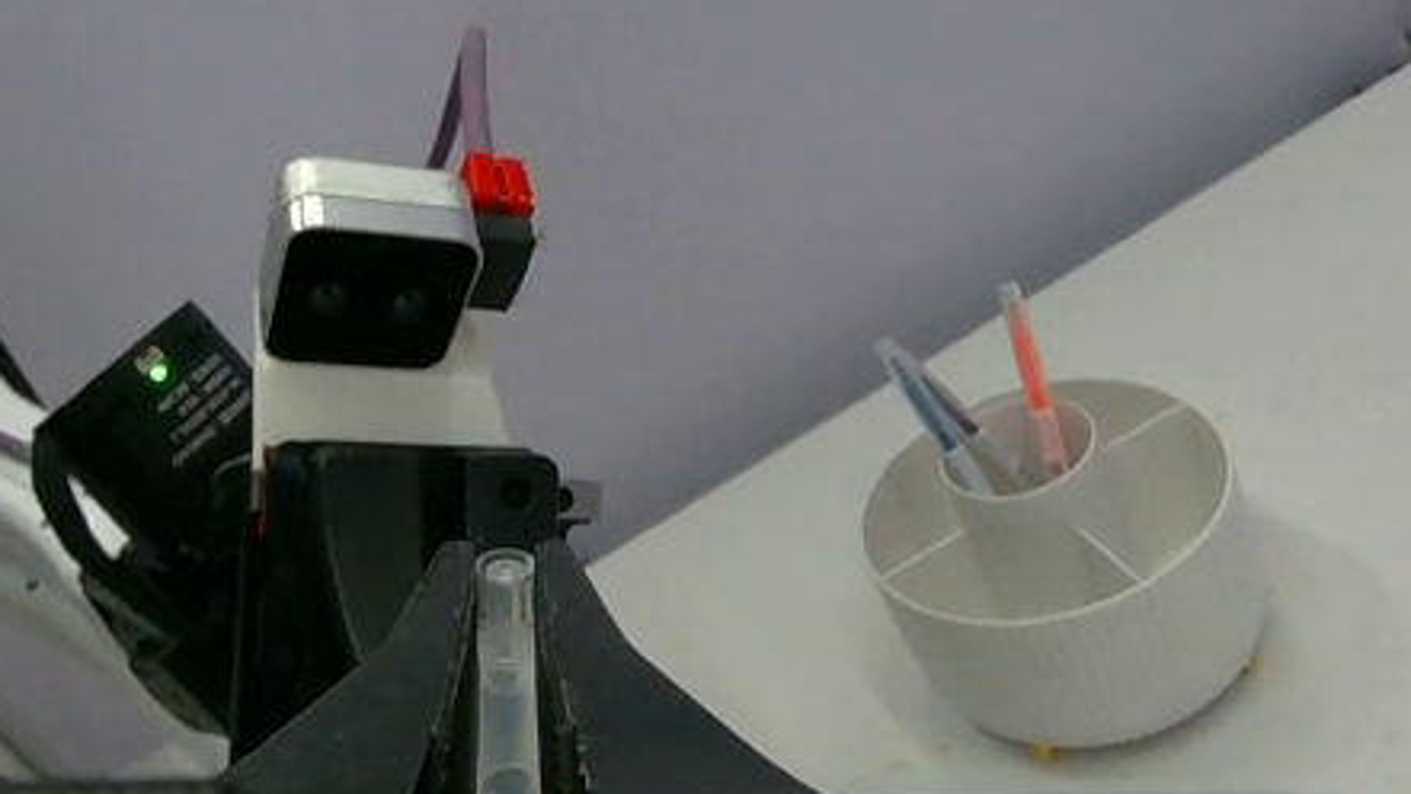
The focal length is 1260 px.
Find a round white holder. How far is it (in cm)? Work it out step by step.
Pixel: (1124, 593)
Edge pixels: (908, 639), (1239, 503)
Size in the image = sqrt((1239 - 908)^2 + (639 - 503)^2) = 358 px
True size: about 13.3 cm
Depth = focal length * true size / size in the image = 1260 * 13.3 / 358 = 46.8 cm
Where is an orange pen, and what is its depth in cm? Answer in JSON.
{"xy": [1054, 453], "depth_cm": 51.4}
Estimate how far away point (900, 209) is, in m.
0.811
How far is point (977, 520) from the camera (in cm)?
50.4
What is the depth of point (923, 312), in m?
0.843
